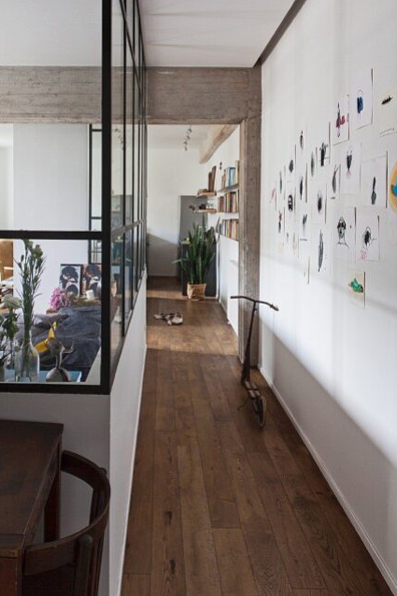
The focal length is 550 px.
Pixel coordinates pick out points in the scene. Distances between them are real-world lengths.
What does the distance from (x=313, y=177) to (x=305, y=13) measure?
1.06m

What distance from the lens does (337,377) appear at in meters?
2.86

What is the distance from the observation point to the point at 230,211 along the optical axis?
6.34 metres

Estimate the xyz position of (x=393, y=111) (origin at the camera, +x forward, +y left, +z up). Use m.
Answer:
(2.06, -0.74, 0.71)

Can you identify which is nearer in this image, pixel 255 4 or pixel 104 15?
pixel 104 15

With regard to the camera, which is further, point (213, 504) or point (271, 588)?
point (213, 504)

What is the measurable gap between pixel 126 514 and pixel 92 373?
3.61ft

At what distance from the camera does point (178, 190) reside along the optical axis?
10428 mm

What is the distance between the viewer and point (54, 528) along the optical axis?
1.74m

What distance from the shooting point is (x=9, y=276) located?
1683mm

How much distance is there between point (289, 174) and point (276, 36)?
3.80 feet

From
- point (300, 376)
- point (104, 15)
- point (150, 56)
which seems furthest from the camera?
point (150, 56)

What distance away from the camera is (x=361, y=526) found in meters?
2.57

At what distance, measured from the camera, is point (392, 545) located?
7.38 ft

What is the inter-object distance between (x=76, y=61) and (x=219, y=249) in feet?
23.1

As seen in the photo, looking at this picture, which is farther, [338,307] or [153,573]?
[338,307]

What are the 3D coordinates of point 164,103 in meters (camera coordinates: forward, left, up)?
(4.77, 0.30, 1.76)

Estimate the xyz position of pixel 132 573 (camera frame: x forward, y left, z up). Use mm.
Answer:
(2330, 267, -1061)

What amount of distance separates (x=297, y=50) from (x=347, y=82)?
1.09 m

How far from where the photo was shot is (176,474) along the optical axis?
310cm

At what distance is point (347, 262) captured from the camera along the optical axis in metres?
2.66

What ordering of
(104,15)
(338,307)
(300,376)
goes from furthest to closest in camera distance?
(300,376)
(338,307)
(104,15)

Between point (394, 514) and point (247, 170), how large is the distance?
11.0 ft
